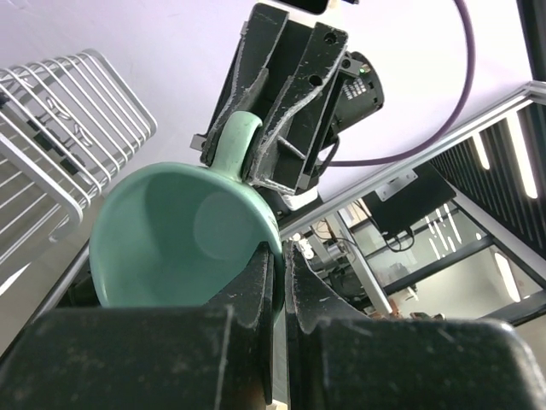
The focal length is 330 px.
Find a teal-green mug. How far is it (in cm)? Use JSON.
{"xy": [179, 228], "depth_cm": 16.7}
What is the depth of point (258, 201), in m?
0.130
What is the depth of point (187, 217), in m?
0.165
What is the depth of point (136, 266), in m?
0.156
